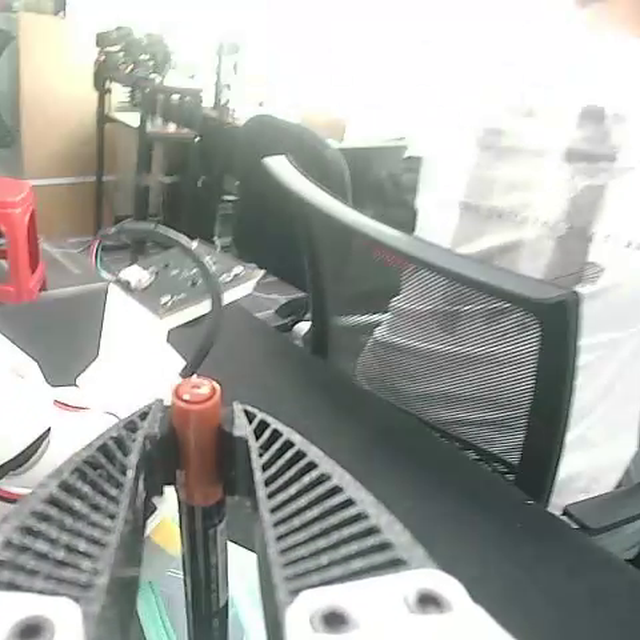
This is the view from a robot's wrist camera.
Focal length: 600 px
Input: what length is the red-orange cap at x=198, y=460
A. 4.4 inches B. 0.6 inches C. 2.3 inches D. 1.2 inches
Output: D.
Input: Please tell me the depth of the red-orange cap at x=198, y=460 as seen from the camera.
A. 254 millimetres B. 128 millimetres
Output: B.
